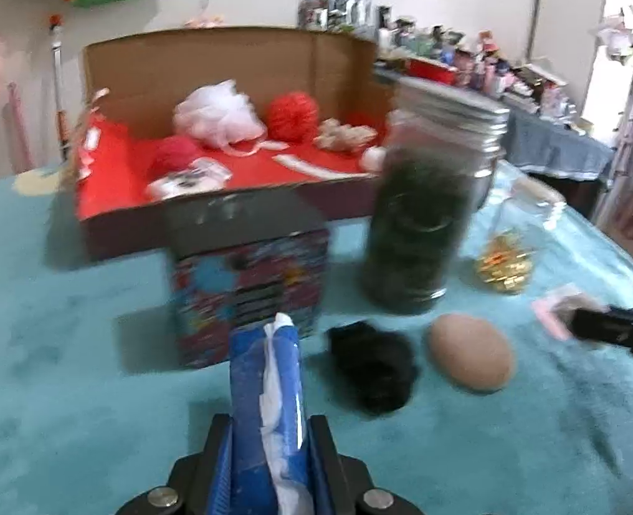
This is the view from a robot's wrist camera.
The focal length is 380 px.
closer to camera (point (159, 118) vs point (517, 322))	point (517, 322)
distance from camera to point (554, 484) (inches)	5.3
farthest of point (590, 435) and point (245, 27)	point (245, 27)
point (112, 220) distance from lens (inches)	8.1
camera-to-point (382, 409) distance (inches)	6.2
